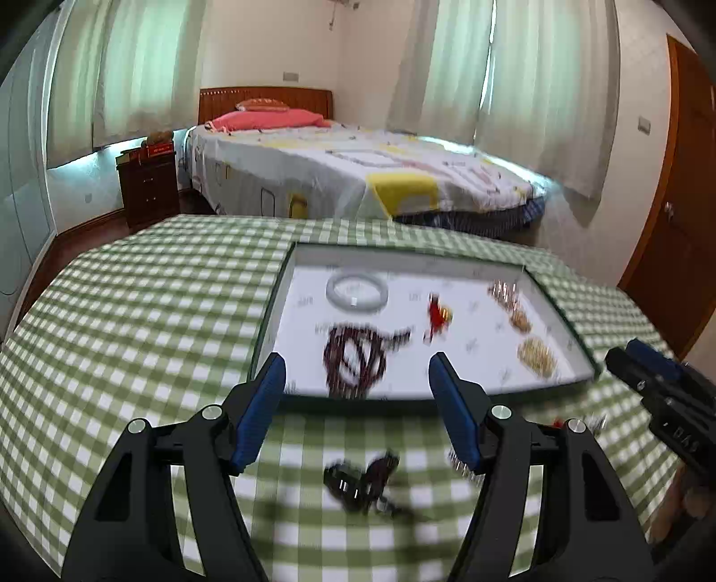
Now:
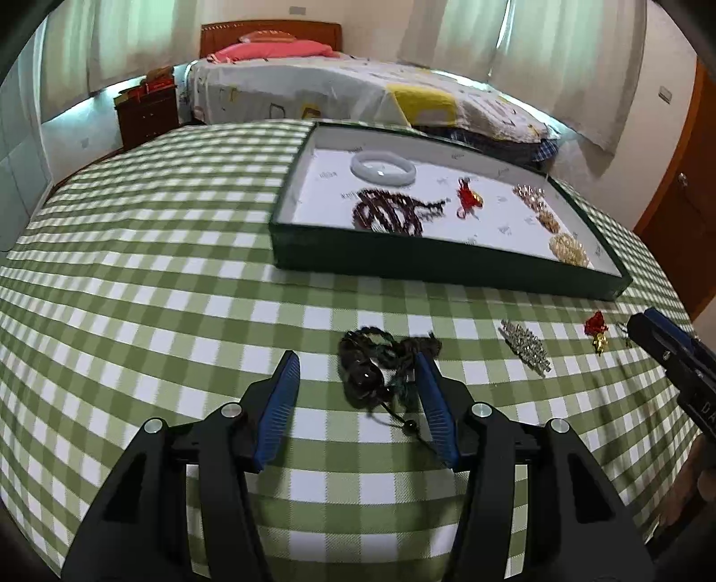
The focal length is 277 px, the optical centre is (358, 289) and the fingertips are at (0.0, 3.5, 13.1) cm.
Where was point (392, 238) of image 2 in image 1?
[347, 402]
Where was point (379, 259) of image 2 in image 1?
[340, 411]
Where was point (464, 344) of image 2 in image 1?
[414, 474]
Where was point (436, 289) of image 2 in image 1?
[393, 427]
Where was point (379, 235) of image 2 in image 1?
[339, 400]
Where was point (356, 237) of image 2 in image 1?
[321, 401]
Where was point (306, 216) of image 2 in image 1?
[284, 353]
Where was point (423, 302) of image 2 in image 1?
[380, 440]
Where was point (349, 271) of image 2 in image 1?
[318, 412]
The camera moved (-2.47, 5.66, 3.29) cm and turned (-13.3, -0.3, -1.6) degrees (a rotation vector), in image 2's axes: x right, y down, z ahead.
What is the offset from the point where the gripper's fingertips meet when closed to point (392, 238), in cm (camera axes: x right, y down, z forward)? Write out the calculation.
In image 1: (347, 402)
Lens distortion: too large to triangulate
Depth by eye ≈ 14.6 cm
Right of the camera = (x − centre x) × depth ÷ focal length = (392 − 358) × 14.6 ÷ 277 = 1.8 cm
Down from the camera = (y − centre y) × depth ÷ focal length = (238 − 289) × 14.6 ÷ 277 = -2.7 cm
From the fingertips = (right, down, depth) − fingertips = (1.8, -2.7, 14.6) − (0.0, 3.5, 13.1) = (1.8, -6.2, 1.5) cm
Would the fingertips close on that exact spot? no
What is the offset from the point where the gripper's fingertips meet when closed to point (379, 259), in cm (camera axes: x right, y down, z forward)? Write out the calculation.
In image 1: (340, 411)
Lens distortion: too large to triangulate
Depth by eye ≈ 15.9 cm
Right of the camera = (x − centre x) × depth ÷ focal length = (379 − 358) × 15.9 ÷ 277 = 1.2 cm
Down from the camera = (y − centre y) × depth ÷ focal length = (259 − 289) × 15.9 ÷ 277 = -1.7 cm
From the fingertips = (right, down, depth) − fingertips = (1.2, -1.7, 15.9) − (0.0, 3.5, 13.1) = (1.2, -5.2, 2.8) cm
Would the fingertips close on that exact spot? no
